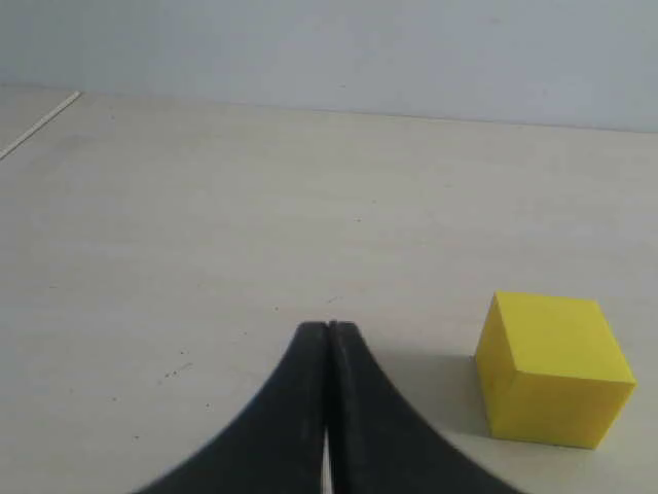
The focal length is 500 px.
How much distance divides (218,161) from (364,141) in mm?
169

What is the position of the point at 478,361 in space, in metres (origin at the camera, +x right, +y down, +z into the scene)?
(0.097, 0.088, 0.326)

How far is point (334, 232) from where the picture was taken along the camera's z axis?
1.457 ft

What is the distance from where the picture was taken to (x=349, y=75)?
623mm

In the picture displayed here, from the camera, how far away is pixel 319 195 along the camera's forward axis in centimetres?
49.2

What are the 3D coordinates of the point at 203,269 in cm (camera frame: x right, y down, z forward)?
(-9.7, 3.5, 39.7)

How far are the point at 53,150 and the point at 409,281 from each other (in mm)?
402

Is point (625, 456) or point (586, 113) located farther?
point (586, 113)

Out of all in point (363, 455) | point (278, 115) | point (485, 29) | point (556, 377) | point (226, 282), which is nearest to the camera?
point (363, 455)

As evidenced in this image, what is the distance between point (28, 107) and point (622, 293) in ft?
2.18

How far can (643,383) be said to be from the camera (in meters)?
0.33

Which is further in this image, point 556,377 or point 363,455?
point 556,377

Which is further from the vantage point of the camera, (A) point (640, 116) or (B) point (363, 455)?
(A) point (640, 116)

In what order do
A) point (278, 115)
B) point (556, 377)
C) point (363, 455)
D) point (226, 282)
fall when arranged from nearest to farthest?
point (363, 455) → point (556, 377) → point (226, 282) → point (278, 115)

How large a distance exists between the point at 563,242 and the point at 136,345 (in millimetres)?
356

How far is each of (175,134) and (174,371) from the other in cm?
33.7

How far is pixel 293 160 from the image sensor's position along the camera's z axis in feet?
1.79

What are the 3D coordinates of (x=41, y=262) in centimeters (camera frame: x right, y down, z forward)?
(-22.2, 3.0, 39.7)

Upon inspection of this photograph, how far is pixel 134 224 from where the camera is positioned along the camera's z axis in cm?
44.1

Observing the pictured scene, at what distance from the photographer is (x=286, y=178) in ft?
1.69

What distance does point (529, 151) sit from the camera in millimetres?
584

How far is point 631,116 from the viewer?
2.048 ft

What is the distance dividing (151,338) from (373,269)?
173 mm
